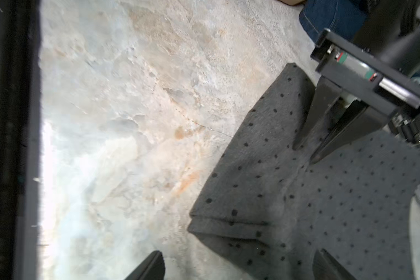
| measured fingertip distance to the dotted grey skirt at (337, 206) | 17 cm. |
